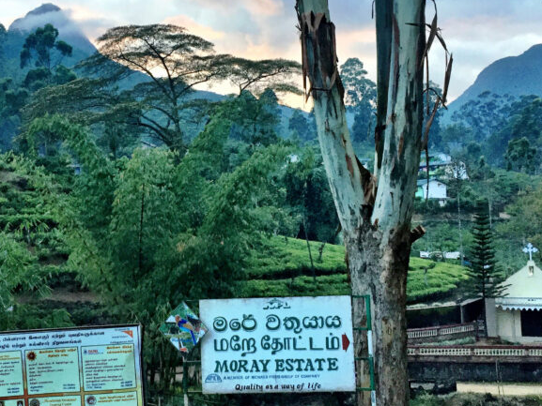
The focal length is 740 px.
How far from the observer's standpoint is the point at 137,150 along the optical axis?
1122 centimetres

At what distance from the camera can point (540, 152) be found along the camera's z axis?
229 ft

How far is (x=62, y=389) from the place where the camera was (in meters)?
5.05

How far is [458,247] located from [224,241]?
34.7 metres

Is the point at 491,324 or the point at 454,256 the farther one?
the point at 454,256

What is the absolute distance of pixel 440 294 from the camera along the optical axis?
31509mm

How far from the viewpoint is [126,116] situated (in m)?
24.5

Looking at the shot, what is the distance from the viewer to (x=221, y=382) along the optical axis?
213 inches

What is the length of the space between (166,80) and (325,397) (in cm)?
1309

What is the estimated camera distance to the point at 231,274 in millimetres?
11801

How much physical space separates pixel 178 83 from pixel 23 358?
20.8 metres

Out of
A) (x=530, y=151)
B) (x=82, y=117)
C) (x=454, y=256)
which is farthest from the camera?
(x=530, y=151)

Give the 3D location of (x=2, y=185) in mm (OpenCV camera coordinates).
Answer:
(-11127, -728, 29703)

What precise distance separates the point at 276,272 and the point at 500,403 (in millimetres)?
11331

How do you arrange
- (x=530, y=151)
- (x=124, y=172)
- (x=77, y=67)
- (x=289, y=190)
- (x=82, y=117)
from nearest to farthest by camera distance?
(x=124, y=172) < (x=82, y=117) < (x=77, y=67) < (x=289, y=190) < (x=530, y=151)

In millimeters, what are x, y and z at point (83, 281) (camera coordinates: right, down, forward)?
(-3510, 1481, 13609)

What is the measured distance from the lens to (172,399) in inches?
532

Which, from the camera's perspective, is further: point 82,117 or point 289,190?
point 289,190

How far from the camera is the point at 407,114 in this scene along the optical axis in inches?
208

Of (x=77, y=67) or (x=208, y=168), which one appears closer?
(x=208, y=168)

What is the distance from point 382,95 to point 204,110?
19284 millimetres

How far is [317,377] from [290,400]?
37.1ft

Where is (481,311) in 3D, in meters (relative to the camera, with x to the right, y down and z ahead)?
(8.34, 4.33, 30.91)
